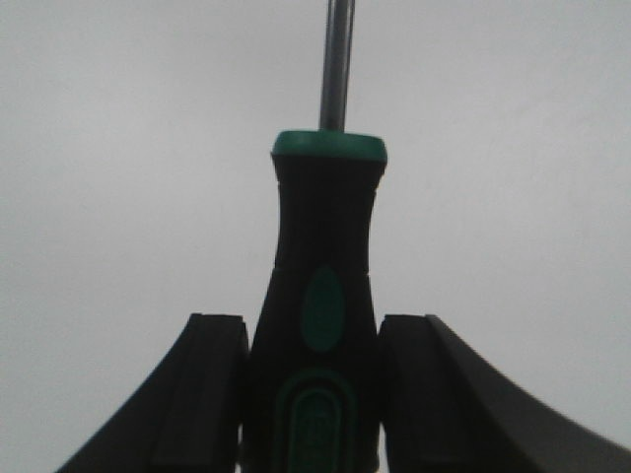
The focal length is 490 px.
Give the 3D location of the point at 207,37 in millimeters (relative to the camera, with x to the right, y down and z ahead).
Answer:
(-84, -144, 385)

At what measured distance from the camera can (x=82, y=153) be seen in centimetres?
36.5

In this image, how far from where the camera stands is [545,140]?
34.5cm

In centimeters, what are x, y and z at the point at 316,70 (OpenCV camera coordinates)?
(0.2, -11.5, 37.2)

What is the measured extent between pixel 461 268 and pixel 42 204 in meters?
0.298

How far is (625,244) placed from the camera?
0.321 meters

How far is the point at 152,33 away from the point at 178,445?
0.382 m

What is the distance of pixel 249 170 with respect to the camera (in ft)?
1.160

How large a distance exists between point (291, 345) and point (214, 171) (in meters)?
0.269

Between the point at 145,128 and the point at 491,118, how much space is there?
0.254 metres

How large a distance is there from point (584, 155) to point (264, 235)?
22.8 cm

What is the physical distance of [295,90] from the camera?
0.369 m

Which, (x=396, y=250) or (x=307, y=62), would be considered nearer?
(x=396, y=250)

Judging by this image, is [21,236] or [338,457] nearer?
[338,457]

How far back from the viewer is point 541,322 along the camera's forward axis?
1.018ft

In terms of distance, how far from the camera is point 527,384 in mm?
301

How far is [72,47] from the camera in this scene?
0.391 meters

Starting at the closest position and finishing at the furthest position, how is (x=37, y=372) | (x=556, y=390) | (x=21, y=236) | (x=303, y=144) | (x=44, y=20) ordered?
(x=303, y=144), (x=556, y=390), (x=37, y=372), (x=21, y=236), (x=44, y=20)

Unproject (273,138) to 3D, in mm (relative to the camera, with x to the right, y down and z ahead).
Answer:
(-30, -61, 359)

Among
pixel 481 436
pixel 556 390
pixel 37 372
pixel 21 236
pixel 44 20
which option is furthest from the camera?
pixel 44 20

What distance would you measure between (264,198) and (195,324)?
24.9cm

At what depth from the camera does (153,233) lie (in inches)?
13.54
